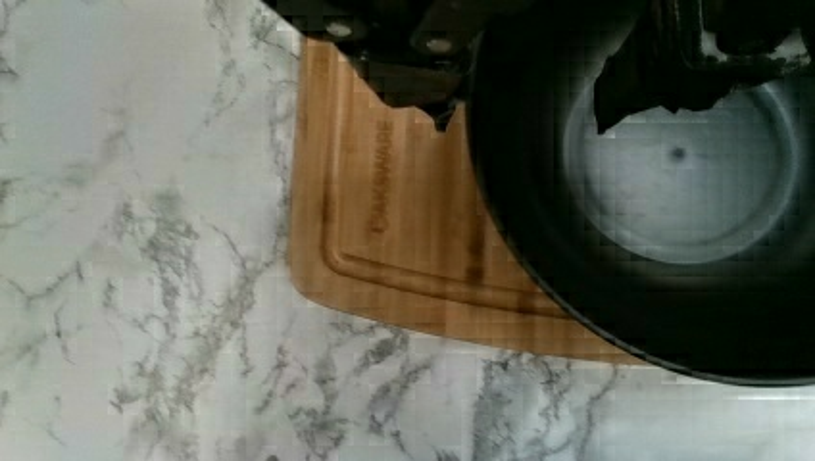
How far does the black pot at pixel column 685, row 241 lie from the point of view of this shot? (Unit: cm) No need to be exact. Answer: 24
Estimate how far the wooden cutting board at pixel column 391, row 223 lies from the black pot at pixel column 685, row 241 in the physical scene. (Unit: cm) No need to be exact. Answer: 12
